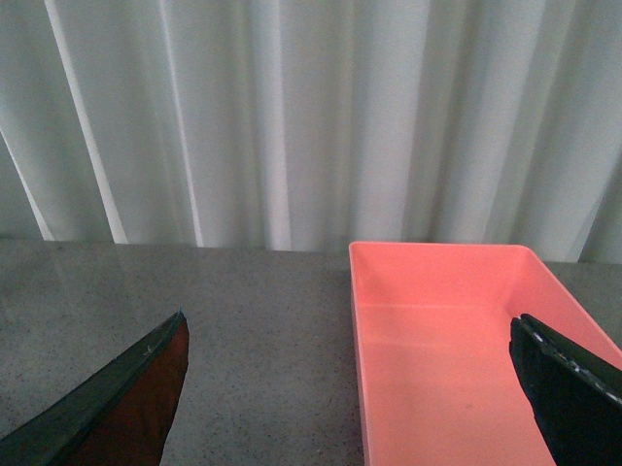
Calculate the distance from the spot at (234, 286) to the bin at (438, 277).
30.4 cm
The spot at (293, 155) and the bin at (438, 277): which one is nearer to the camera?
The bin at (438, 277)
Quick one: the spot at (117, 52) nearer the lens than the spot at (13, 198)? Write 1 for yes and 0 for no.
1
Between the spot at (234, 286) and the spot at (308, 438), what's closest to the camera?
The spot at (308, 438)
